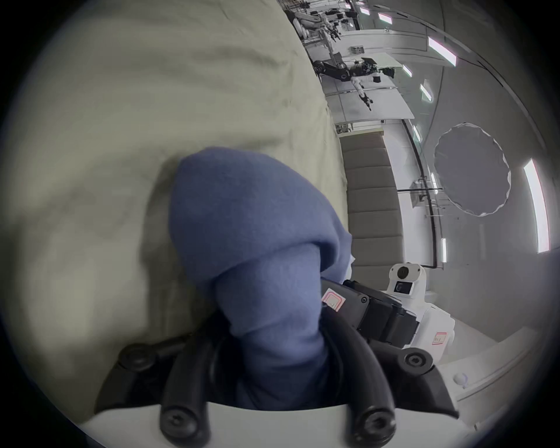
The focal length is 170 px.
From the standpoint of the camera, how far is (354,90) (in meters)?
2.354

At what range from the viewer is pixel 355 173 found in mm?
1005

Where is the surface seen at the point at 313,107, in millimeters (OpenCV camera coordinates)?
(76, -265, 308)

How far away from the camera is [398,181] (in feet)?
17.213

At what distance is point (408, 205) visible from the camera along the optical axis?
516.0 cm

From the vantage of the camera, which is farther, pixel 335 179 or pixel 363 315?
pixel 335 179

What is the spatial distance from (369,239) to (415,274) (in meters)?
0.832

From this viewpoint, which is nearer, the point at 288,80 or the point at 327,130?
the point at 288,80

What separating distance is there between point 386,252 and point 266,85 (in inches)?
39.11

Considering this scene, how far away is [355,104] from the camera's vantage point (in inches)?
90.20

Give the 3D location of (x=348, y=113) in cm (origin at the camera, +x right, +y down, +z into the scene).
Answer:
(119.1, -194.3, 230.5)

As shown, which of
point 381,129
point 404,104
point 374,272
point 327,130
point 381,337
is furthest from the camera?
point 404,104

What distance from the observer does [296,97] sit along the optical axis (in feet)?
0.650

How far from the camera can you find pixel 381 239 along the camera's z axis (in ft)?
2.804

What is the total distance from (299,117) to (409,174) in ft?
24.461

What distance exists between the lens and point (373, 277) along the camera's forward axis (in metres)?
0.831

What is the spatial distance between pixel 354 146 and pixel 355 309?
1241 millimetres

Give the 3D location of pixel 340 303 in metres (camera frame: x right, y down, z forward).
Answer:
(0.048, 0.063, 0.118)

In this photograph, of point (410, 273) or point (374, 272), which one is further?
point (374, 272)

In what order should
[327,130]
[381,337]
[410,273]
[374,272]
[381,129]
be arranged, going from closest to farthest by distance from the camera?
[381,337] < [410,273] < [327,130] < [374,272] < [381,129]

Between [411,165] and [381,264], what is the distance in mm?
7094

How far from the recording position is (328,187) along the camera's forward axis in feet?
1.193

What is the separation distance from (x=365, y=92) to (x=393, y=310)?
3.736 m
